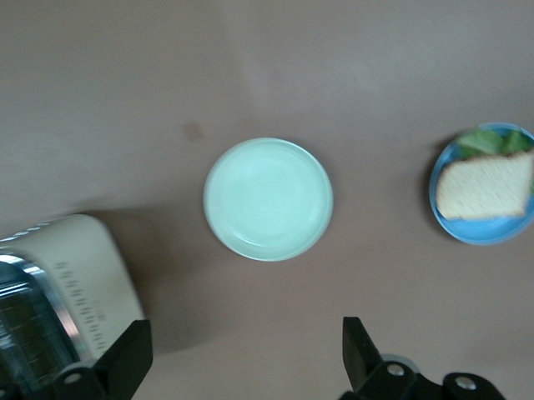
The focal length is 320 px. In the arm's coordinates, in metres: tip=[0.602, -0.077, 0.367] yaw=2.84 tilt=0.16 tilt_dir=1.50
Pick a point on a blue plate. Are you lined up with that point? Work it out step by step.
Blue plate: at (268, 189)
Going straight down, the gripper lands at: (255, 187)
Gap right in the picture: about 0.021 m
Gap up in the picture: about -0.005 m
Picture right, in the arm's axes = (cos(yaw), sin(yaw)) = (cos(2.84), sin(2.84)) = (-0.955, 0.297)
Picture up, in the arm's axes = (-sin(yaw), cos(yaw)) = (-0.297, -0.955)
Move = gap right * picture right + gap up * picture up = 0.021 * (-0.955, 0.297) + (-0.005) * (-0.297, -0.955) = (-0.019, 0.011) m
Target = tip + move = (0.602, -0.077) + (-0.019, 0.011) = (0.583, -0.066) m
Length of the move = sqrt((-0.019)^2 + 0.011^2) = 0.022 m
Lined up (within 0.02 m)? 0.022 >= 0.02, so no
